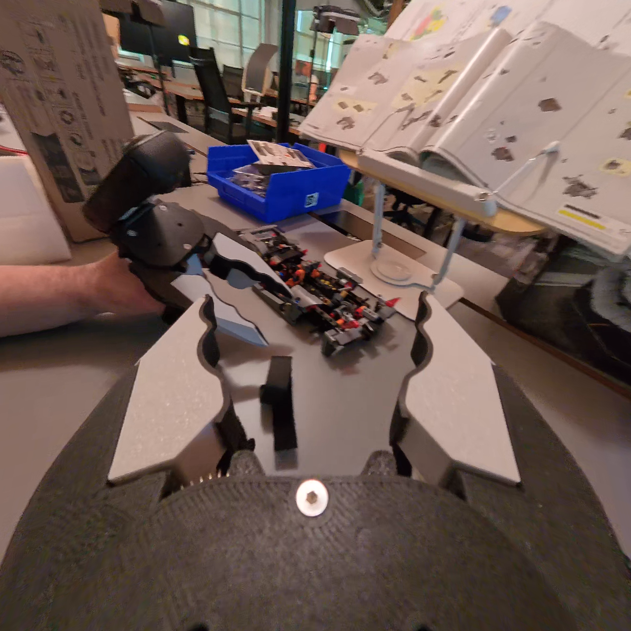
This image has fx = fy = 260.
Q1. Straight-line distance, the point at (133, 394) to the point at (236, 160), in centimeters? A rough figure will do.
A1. ~71 cm

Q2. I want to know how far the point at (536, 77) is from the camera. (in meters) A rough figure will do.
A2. ~0.30 m

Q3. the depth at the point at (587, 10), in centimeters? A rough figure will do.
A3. ~32 cm

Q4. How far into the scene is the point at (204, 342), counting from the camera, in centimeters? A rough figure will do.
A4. ~9 cm

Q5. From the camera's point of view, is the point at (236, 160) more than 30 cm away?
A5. yes

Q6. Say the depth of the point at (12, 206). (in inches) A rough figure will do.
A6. ~13 in

